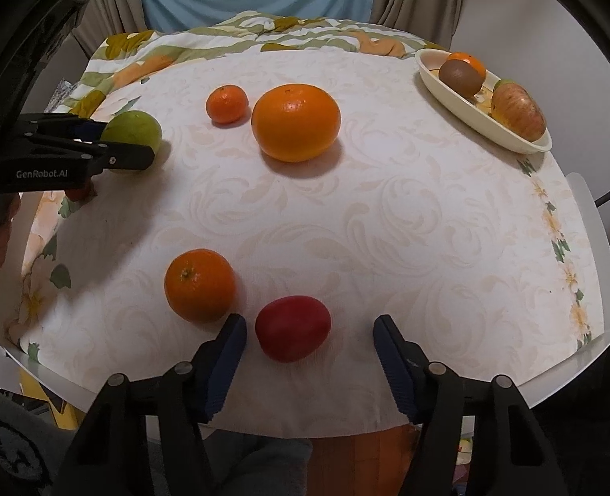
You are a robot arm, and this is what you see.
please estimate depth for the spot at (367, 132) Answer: about 17.9 cm
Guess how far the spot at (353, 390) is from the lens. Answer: about 10.5 cm
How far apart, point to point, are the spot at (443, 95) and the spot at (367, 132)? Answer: about 10.4 cm
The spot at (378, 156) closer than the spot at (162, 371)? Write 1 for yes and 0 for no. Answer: 0
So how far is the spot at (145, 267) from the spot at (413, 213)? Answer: about 17.7 cm
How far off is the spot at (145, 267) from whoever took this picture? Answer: about 13.3 cm
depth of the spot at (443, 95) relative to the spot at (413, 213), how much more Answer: about 3.2 cm
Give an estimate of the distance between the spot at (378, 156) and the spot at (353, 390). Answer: about 15.5 cm
